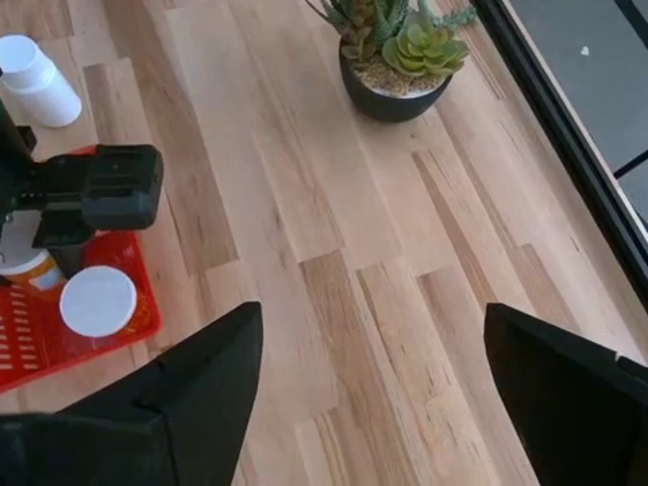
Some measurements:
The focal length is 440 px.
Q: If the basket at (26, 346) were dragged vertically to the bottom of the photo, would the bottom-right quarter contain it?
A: no
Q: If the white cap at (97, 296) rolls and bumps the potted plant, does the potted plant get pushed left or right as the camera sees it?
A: right
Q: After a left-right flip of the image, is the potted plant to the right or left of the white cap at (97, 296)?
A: left
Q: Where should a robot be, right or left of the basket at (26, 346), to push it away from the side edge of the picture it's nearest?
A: left
